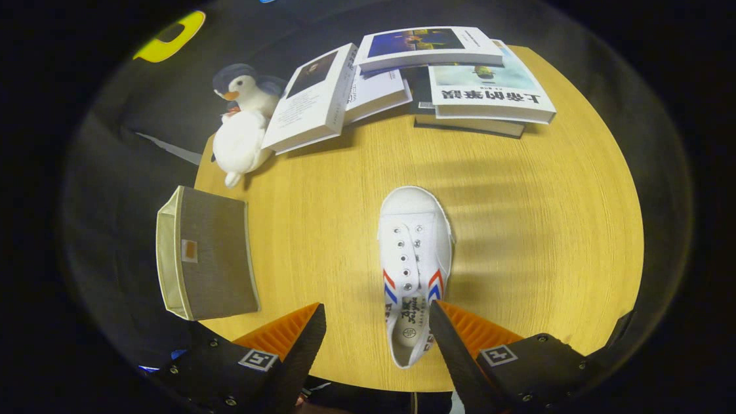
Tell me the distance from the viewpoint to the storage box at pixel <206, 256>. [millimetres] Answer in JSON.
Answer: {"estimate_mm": 293}
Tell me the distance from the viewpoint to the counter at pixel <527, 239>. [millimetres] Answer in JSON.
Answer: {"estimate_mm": 224}
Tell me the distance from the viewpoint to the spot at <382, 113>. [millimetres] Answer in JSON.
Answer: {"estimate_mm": 352}
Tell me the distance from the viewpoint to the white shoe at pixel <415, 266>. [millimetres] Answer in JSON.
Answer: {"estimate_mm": 227}
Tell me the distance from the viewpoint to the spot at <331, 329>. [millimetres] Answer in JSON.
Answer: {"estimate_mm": 300}
